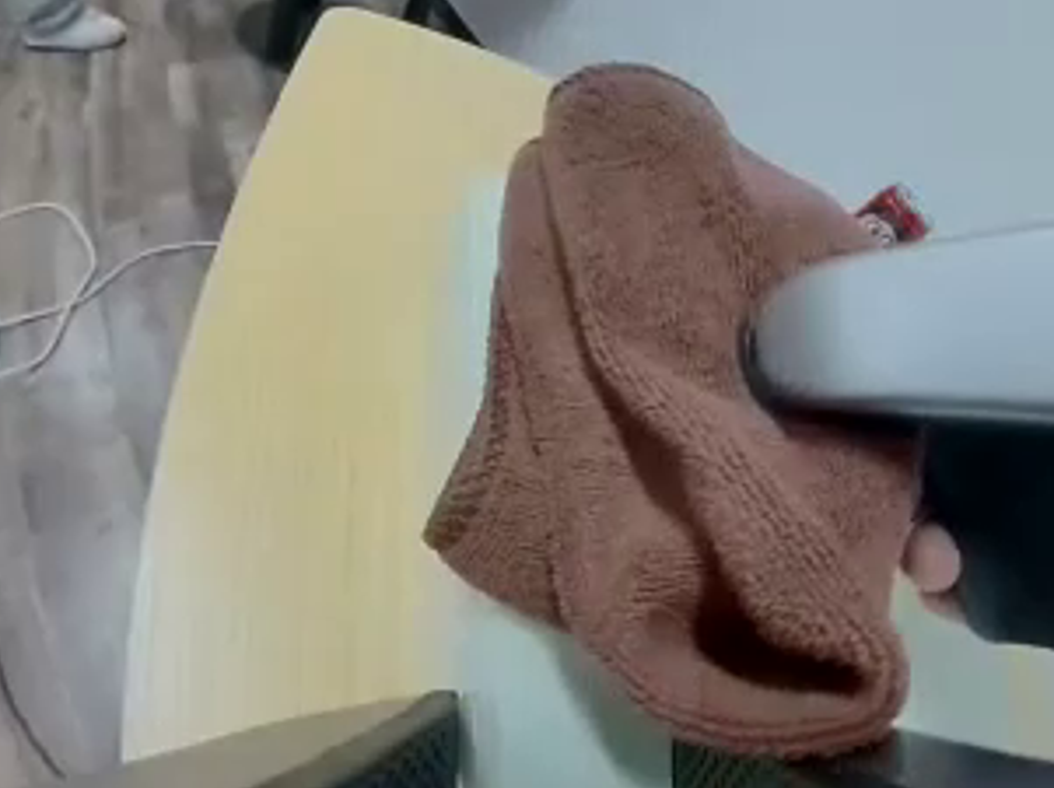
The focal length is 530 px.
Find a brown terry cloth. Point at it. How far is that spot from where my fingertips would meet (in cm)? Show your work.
Where the fingertips would meet: pixel (601, 678), depth ≈ 11.0 cm
Brown terry cloth: pixel (744, 534), depth ≈ 8.5 cm
Ahead = object depth - fingertip depth = 8.5 - 11.0 = -2.5 cm
Right of the fingertips ≈ 2.2 cm
Down from the fingertips ≈ -3.7 cm
Total distance = sqrt(ahead^2 + right^2 + down^2) = sqrt((-2.5)^2 + 2.2^2 + (-3.7)^2) = 5.0 cm
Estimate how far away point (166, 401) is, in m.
0.784
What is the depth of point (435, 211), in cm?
22.3
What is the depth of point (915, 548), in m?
0.108
